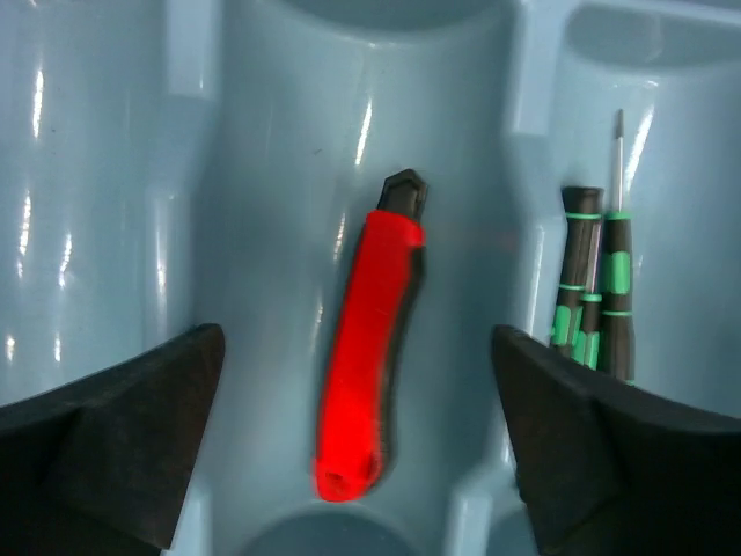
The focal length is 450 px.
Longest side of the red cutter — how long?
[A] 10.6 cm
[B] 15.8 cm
B
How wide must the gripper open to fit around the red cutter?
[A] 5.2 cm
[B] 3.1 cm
B
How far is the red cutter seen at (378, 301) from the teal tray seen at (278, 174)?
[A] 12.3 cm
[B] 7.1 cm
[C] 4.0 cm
B
